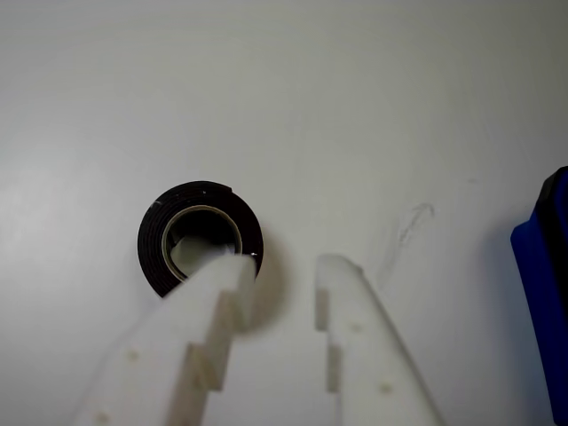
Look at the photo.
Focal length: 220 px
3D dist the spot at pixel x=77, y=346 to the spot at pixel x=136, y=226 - 10cm.
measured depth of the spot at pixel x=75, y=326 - 17cm.
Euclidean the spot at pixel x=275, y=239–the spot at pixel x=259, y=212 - 3cm.
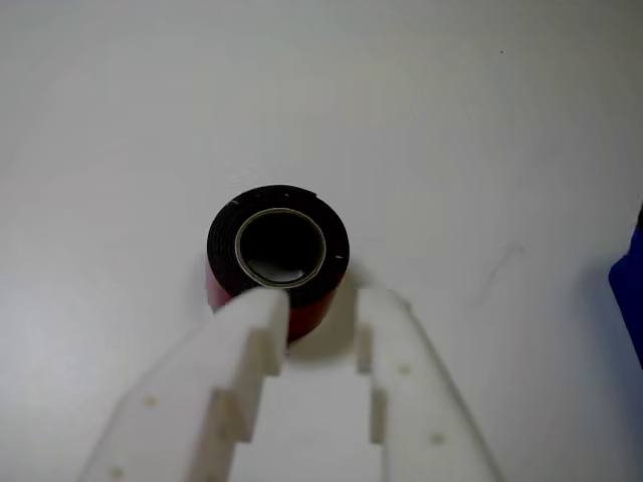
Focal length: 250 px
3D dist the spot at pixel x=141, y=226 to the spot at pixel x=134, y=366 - 11cm.
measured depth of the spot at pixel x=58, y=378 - 17cm.
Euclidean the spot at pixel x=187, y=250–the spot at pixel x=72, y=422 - 14cm.
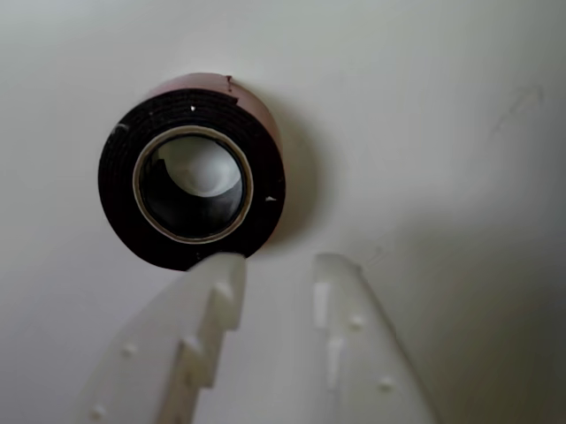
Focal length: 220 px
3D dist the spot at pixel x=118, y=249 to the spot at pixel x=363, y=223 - 18cm.
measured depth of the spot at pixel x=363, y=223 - 16cm.
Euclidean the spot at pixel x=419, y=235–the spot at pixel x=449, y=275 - 5cm.
